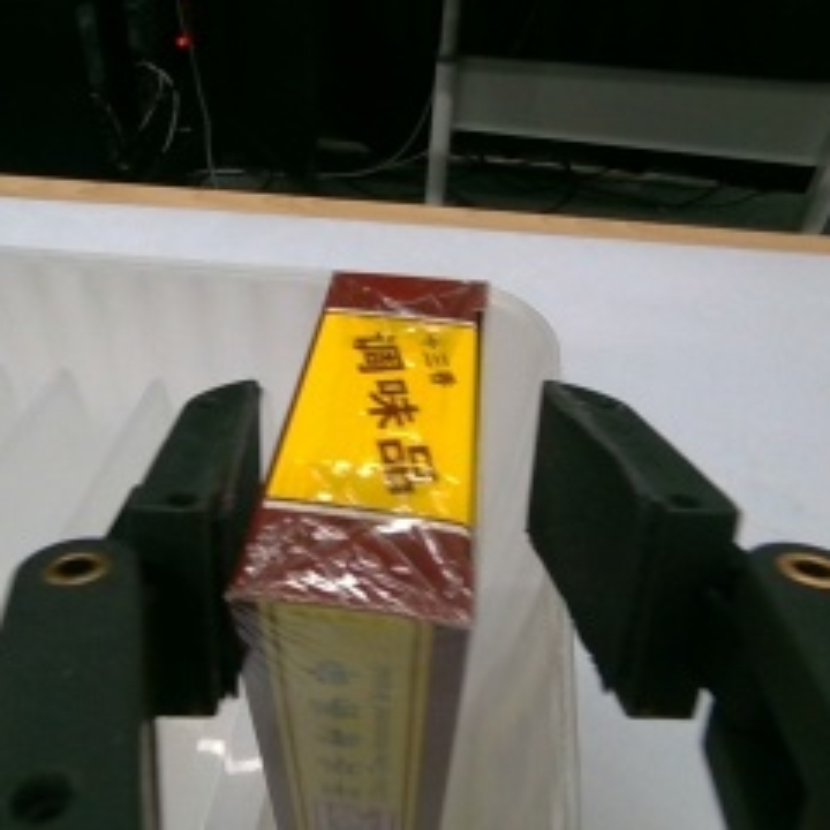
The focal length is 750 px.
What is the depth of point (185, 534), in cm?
7.1
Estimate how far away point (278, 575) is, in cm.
6.6
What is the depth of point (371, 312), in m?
0.092
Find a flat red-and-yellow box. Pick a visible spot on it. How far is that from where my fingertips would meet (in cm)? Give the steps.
Where the fingertips would meet: pixel (393, 458), depth ~ 11.2 cm
Flat red-and-yellow box: pixel (382, 520), depth ~ 7.0 cm
Ahead = object depth - fingertip depth = 7.0 - 11.2 = -4.2 cm
Right of the fingertips ~ -0.4 cm
Down from the fingertips ~ 0.3 cm
Total distance = sqrt(ahead**2 + right**2 + down**2) = sqrt((-4.2)**2 + (-0.4)**2 + 0.3**2) = 4.2 cm
